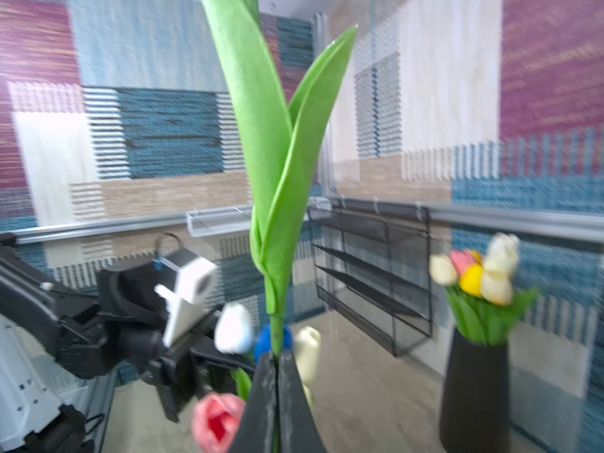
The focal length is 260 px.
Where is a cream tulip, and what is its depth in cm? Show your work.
Pixel: (442, 271)
Opposite edges: (443, 255), (443, 285)
Apparent span = 285 - 255 = 30 px
True span ≈ 4.6 cm
Distance from the camera = focal length · true span / apparent span = 260 · 4.6 / 30 = 39.9 cm
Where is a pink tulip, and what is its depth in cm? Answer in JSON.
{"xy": [218, 409], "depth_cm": 14.6}
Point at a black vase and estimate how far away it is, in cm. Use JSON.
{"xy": [475, 406], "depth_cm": 39.9}
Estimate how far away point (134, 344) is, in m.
0.30
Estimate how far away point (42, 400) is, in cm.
39.0
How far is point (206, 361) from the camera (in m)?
0.24
